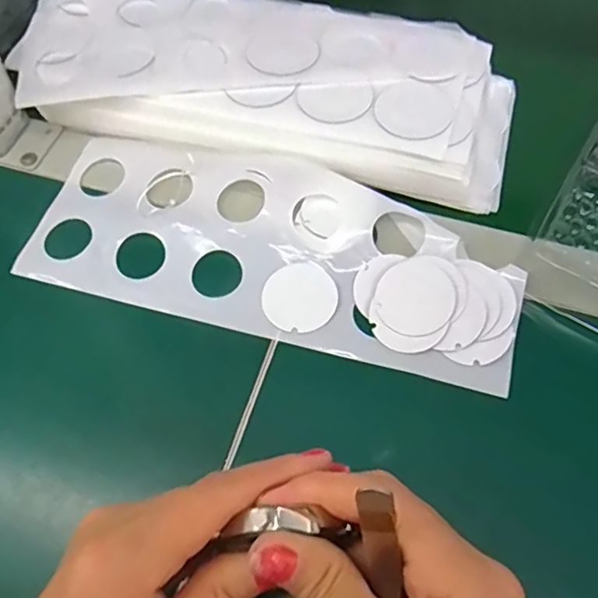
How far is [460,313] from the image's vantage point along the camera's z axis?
0.29m

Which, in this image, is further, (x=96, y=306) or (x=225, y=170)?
(x=96, y=306)

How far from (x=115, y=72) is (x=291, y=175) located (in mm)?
129

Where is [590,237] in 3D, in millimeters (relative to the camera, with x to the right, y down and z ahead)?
(163, -35, 314)

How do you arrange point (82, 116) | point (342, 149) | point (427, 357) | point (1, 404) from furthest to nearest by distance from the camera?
point (1, 404) > point (82, 116) > point (342, 149) > point (427, 357)

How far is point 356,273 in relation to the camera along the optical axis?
0.31 m

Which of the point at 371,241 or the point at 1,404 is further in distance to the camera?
the point at 1,404

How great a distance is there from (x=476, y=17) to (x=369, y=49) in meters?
0.18

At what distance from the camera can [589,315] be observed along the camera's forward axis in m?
0.30

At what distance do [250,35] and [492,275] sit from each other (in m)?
0.21

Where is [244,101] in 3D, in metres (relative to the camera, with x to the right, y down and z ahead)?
(-0.033, -0.117, 0.334)

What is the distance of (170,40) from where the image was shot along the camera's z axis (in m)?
0.35

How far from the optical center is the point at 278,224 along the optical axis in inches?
12.63

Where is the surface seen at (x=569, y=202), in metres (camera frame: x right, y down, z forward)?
(0.156, -0.056, 0.324)

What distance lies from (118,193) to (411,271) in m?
0.18

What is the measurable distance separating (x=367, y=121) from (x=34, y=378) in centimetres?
30.9

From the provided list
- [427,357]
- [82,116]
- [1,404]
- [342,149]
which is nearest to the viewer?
[427,357]

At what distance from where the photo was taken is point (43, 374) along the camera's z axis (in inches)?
16.96

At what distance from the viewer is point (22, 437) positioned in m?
0.43

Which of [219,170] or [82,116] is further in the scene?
[82,116]

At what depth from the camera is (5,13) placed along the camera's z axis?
0.40m

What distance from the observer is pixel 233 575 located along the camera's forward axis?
0.18 meters
